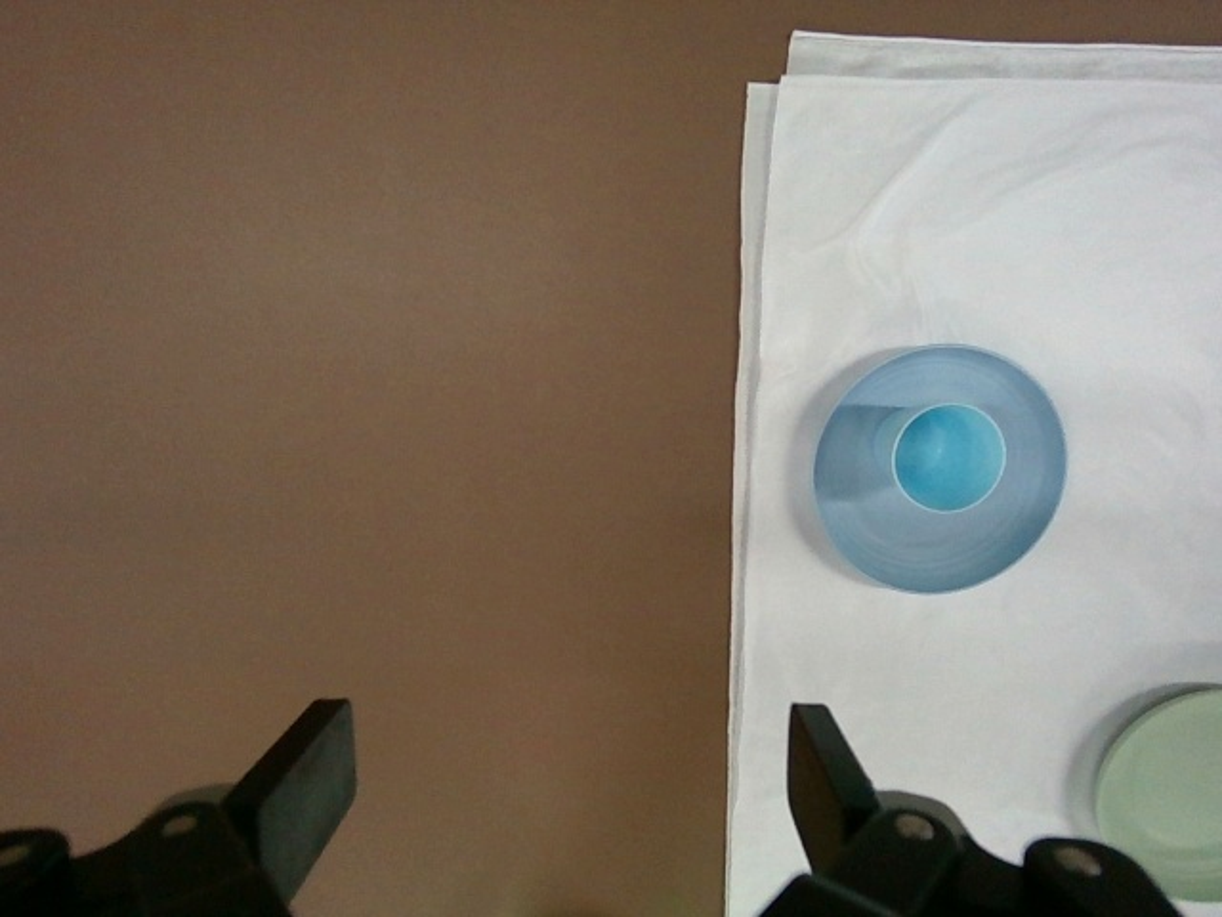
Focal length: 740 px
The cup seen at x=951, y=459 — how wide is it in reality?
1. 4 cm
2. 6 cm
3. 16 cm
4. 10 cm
4
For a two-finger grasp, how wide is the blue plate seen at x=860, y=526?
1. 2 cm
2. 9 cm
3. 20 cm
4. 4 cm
3
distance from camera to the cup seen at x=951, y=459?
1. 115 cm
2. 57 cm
2
